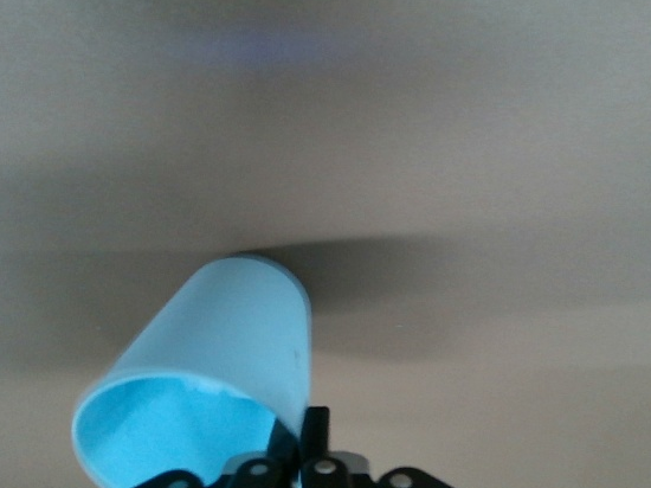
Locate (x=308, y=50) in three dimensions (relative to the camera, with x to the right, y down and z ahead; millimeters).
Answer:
(-6, -64, 154)

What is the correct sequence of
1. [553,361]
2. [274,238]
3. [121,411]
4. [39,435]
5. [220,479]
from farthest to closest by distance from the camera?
[39,435]
[553,361]
[274,238]
[121,411]
[220,479]

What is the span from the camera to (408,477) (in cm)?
10.6

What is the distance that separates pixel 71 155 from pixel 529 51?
17.1 centimetres

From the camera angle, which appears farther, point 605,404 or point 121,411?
point 605,404

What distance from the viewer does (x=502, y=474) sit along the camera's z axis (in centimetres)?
28.5

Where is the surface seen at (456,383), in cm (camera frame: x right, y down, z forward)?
(7.0, 7.4, 23.9)

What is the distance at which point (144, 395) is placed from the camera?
175mm

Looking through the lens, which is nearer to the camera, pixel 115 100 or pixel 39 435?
pixel 115 100

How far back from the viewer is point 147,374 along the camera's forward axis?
5.18 inches

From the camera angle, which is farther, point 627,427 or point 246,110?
point 627,427

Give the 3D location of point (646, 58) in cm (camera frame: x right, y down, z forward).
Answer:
(10.4, -6.0, 14.7)

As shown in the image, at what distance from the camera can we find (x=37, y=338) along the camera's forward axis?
24.3 cm

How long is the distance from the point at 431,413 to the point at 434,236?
0.120 metres

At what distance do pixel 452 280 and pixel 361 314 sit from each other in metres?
0.046

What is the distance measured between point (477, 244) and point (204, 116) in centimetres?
11.9

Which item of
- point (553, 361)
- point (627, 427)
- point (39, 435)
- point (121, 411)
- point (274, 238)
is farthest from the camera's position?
point (39, 435)

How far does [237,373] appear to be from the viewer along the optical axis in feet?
0.446

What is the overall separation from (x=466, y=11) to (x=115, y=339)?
219mm

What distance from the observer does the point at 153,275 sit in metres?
0.213

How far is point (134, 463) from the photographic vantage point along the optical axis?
159 mm

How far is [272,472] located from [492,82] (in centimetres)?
13.8

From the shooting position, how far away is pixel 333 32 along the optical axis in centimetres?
15.0
